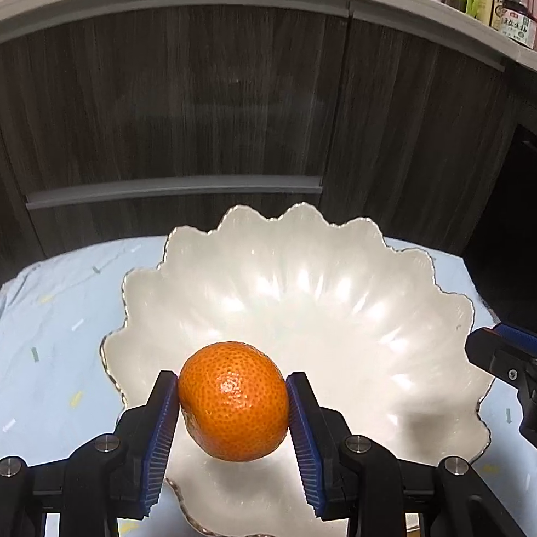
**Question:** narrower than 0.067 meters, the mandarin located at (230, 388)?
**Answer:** yes

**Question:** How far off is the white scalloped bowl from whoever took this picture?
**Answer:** 0.301 meters or so.

